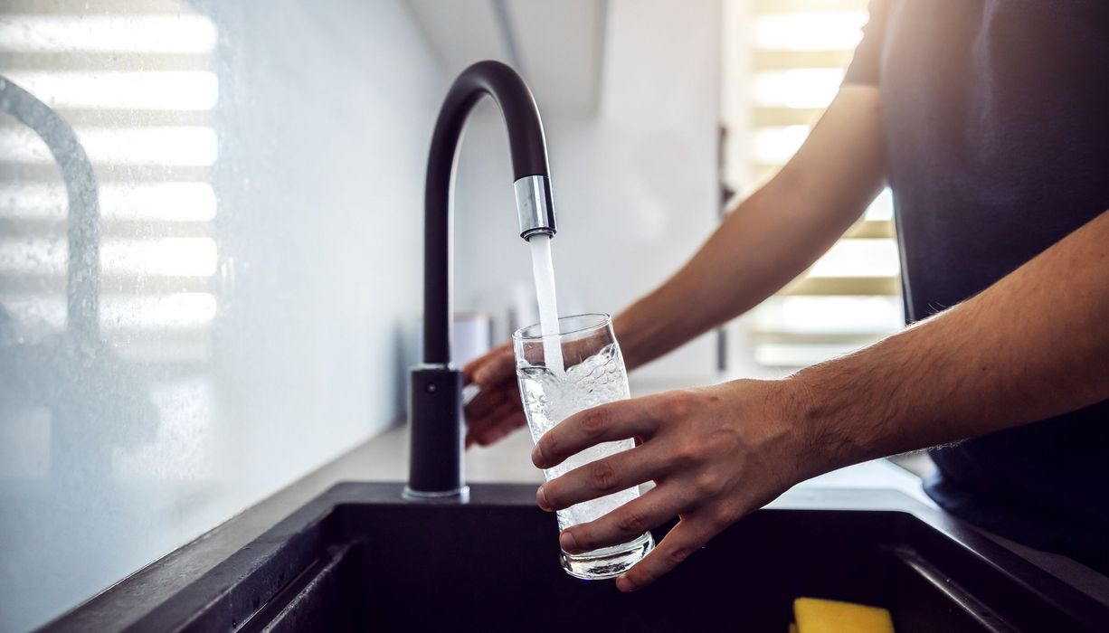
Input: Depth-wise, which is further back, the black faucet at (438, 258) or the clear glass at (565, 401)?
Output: the black faucet
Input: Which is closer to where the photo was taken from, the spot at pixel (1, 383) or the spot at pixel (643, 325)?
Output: the spot at pixel (1, 383)
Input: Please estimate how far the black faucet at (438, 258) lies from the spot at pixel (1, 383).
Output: ~0.296 m
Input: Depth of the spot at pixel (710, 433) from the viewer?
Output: ~0.408 m
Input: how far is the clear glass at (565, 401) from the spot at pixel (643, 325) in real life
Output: ~0.268 m
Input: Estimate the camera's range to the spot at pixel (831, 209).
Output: ~0.739 m
